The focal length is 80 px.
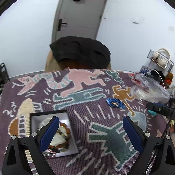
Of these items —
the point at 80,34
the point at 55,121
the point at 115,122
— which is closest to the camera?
the point at 55,121

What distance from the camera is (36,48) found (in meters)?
1.179

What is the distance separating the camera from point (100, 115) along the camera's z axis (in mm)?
279

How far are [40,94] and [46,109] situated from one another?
0.077 meters

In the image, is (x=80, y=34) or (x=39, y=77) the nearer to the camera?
(x=39, y=77)

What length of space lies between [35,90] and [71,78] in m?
0.174

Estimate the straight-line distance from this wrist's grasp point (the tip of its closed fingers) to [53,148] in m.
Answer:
0.134

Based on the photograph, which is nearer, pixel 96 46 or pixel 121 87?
pixel 121 87

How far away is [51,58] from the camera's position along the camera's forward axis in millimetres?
500

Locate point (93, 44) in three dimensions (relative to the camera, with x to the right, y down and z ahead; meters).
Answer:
(0.047, -0.349, 0.599)

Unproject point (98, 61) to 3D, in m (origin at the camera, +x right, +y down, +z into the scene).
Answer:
(0.085, -0.195, 0.597)

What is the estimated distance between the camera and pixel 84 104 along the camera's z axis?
0.300 metres

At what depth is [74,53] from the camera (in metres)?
0.530

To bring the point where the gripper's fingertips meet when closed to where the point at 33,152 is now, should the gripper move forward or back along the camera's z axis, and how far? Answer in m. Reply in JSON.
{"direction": "back", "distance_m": 0.087}

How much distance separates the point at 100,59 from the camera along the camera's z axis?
1.967 ft

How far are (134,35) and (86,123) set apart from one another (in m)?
1.141

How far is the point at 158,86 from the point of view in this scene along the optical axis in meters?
0.364

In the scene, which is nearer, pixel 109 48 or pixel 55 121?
pixel 55 121

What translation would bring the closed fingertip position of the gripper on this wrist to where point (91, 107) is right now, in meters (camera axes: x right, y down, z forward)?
(0.011, 0.028, 0.170)

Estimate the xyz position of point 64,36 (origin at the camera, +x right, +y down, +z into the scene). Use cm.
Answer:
(-43.1, -94.3, 126.7)

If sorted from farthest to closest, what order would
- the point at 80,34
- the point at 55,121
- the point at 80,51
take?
1. the point at 80,34
2. the point at 80,51
3. the point at 55,121

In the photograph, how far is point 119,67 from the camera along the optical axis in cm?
115.9

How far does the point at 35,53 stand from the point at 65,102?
57.66 inches

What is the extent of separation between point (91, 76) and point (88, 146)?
0.338 metres

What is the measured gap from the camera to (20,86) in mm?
285

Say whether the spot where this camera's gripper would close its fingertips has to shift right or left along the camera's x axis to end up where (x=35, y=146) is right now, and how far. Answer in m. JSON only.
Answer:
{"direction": "left", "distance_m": 0.052}

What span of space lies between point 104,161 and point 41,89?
1.140ft
